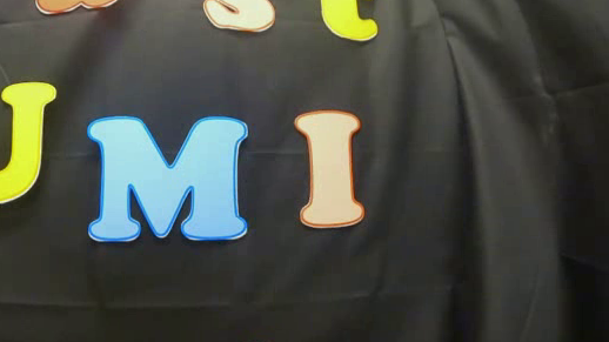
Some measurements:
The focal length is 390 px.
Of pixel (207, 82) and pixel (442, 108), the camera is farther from pixel (442, 108).
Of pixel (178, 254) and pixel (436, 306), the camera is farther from pixel (436, 306).
